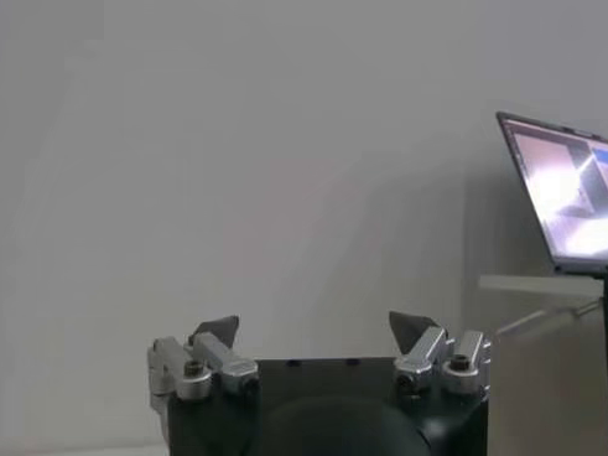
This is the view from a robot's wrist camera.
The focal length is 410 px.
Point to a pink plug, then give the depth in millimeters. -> I don't see a pink plug.
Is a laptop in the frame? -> Yes
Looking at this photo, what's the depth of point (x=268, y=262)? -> Somewhere near 569 mm.
